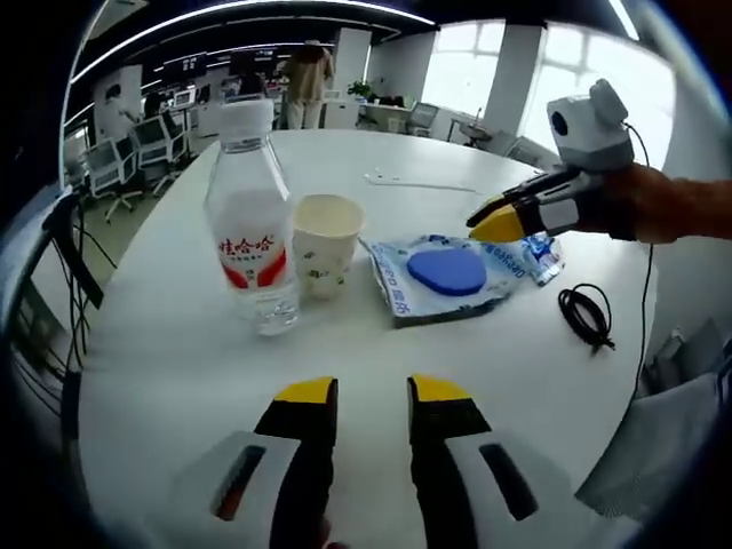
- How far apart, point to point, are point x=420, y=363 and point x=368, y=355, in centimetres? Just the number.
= 4.4
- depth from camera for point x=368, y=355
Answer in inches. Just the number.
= 7.5
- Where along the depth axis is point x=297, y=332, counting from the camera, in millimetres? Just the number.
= 196
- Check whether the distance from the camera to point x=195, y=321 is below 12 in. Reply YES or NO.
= YES
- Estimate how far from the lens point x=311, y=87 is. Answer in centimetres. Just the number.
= 180.7
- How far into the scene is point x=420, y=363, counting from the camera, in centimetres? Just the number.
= 19.2
